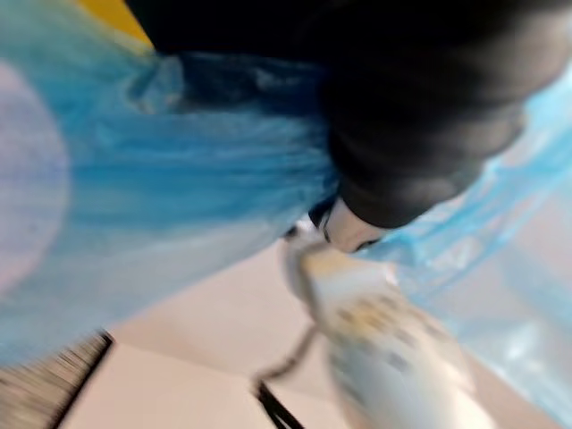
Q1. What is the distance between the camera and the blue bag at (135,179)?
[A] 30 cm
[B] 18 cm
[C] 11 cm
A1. C

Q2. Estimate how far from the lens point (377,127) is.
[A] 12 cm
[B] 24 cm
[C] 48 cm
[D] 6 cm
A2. D

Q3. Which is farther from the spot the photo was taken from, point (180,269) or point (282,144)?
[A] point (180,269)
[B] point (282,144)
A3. A

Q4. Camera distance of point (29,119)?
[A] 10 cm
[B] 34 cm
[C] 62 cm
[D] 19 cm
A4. A

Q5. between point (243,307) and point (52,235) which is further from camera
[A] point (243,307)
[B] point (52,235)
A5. A

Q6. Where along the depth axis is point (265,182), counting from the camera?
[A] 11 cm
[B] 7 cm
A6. A

